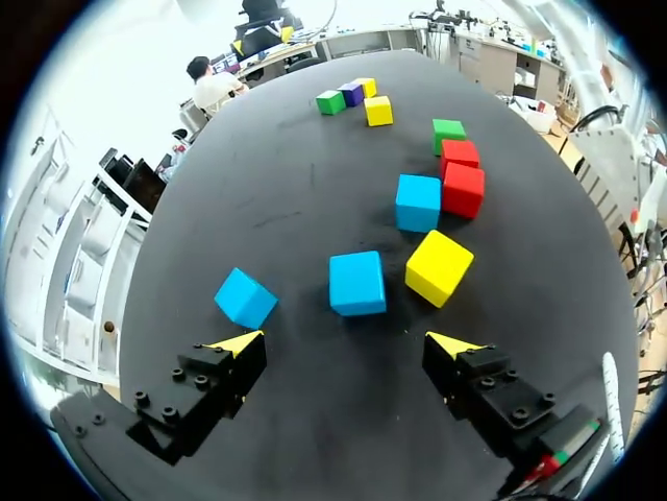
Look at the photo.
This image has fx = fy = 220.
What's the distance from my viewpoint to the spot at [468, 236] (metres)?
Measured from the camera, the spot at [468, 236] is 0.150 metres away.
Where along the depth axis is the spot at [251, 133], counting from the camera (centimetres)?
The spot at [251, 133] lies at roughly 32.8 centimetres from the camera.
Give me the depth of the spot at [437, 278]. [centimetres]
The z-distance from the camera to the spot at [437, 278] is 11.3 centimetres.
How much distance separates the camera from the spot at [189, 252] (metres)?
The depth of the spot at [189, 252] is 0.218 metres.
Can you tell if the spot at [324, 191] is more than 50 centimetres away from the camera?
no
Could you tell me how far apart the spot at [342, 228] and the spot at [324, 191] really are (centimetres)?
In the real scene, the spot at [342, 228] and the spot at [324, 191] are separated by 4.9 centimetres, point to point.
